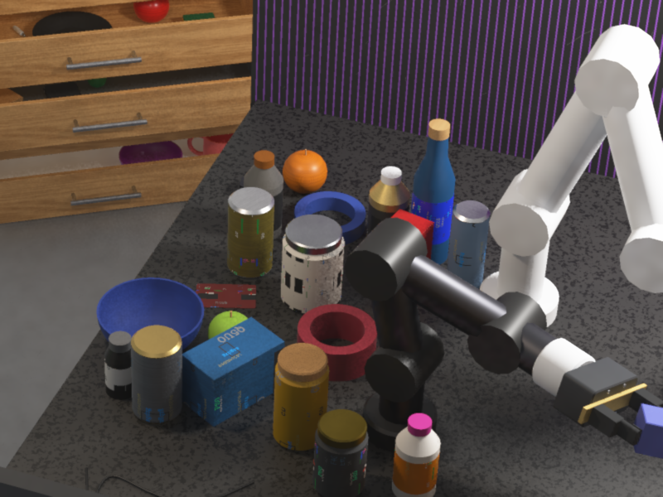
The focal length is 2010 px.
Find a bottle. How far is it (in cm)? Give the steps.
Pixel: (416, 459)
Opposite edges: (394, 453), (439, 457)
Size in pixels = √((439 − 394)² + (457 − 453)²) = 45 px
True size ≈ 5.6 cm
Distance from the camera = focal length × true size ÷ size in pixels = 2010 × 5.6 ÷ 45 = 250.1 cm
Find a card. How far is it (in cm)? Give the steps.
Pixel: (227, 296)
Opposite edges: (198, 295), (255, 296)
Size in pixels = √((255 − 198)² + (296 − 295)²) = 57 px
True size ≈ 8.2 cm
Distance from the camera = focal length × true size ÷ size in pixels = 2010 × 8.2 ÷ 57 = 289.2 cm
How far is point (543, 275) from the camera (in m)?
2.830
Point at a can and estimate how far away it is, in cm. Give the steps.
Pixel: (250, 232)
Opposite edges: (249, 277), (251, 187)
Size in pixels = √((251 − 249)² + (277 − 187)²) = 90 px
True size ≈ 13.3 cm
Distance from the camera = focal length × true size ÷ size in pixels = 2010 × 13.3 ÷ 90 = 297.0 cm
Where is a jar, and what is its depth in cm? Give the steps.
Pixel: (312, 262)
Opposite edges: (310, 309), (314, 215)
Size in pixels = √((314 − 310)² + (309 − 215)²) = 94 px
True size ≈ 13.4 cm
Distance from the camera = focal length × true size ÷ size in pixels = 2010 × 13.4 ÷ 94 = 286.5 cm
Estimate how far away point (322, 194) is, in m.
3.056
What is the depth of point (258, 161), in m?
2.927
